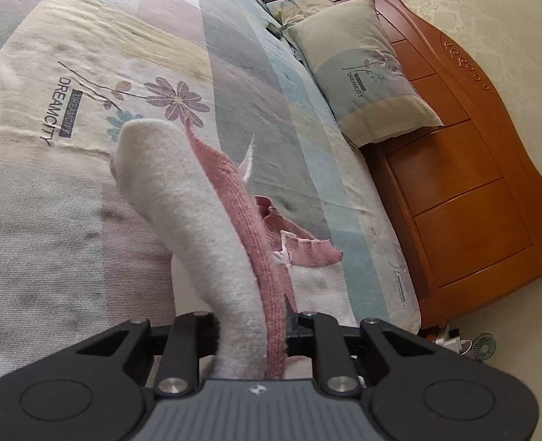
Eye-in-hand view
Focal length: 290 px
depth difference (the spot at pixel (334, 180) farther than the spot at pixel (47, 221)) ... 52 centimeters
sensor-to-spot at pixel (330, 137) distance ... 82 centimeters
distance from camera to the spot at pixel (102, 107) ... 28 centimeters
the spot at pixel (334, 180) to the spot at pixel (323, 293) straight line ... 36 centimeters
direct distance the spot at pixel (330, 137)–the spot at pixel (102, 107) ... 67 centimeters
